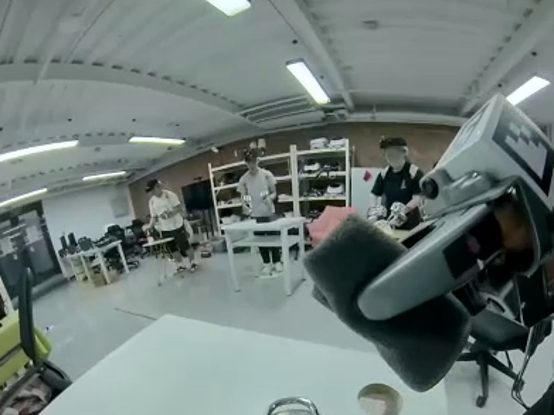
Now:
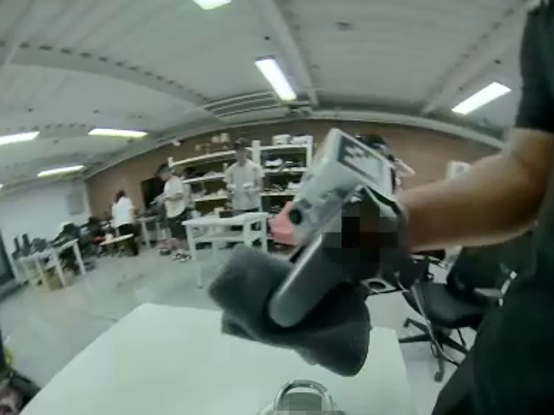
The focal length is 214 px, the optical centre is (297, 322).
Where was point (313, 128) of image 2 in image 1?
[350, 131]
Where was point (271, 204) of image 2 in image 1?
[310, 209]
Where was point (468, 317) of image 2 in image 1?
[518, 339]
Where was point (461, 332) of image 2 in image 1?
[509, 354]
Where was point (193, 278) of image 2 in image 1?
[230, 281]
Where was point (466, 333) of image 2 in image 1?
[515, 356]
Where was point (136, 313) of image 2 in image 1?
[157, 326]
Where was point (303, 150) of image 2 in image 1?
[342, 154]
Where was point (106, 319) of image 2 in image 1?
[145, 318]
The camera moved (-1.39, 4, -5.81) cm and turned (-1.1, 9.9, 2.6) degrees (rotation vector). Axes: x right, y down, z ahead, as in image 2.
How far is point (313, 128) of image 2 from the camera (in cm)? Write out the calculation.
Same point in image 1: (350, 131)
Lens distortion: too large to triangulate
Estimated depth ≈ 312.6 cm
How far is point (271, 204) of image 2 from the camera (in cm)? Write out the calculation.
Same point in image 1: (310, 209)
Lens distortion: too large to triangulate
Estimated depth ≈ 388.0 cm
